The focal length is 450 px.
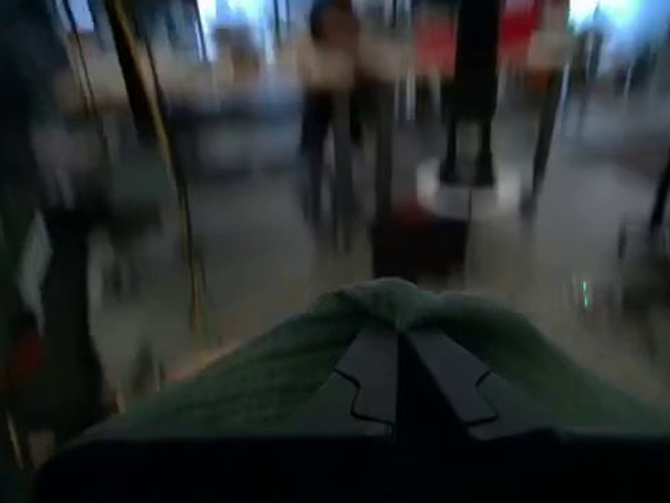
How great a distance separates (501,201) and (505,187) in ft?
0.216

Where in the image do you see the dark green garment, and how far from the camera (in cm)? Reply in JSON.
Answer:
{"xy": [378, 313], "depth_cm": 10.1}

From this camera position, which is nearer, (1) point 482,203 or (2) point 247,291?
(1) point 482,203

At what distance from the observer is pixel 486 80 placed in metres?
1.469

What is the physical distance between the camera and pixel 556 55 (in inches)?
93.81

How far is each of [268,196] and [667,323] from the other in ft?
7.033

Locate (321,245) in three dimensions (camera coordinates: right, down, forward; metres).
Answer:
(-0.072, -0.034, 2.501)

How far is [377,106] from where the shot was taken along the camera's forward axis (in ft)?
7.120

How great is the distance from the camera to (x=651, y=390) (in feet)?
5.255

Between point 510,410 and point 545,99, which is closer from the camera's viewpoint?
point 510,410

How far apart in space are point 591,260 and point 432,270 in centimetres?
88.3

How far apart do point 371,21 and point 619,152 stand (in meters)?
2.184

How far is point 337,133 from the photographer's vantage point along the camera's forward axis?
2261 mm

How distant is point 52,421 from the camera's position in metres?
0.489

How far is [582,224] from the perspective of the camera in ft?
8.459

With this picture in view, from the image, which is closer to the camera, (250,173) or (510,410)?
(510,410)

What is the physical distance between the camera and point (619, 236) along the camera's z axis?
2.436 meters

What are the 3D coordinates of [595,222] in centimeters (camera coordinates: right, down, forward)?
(152.6, -16.7, 258.1)
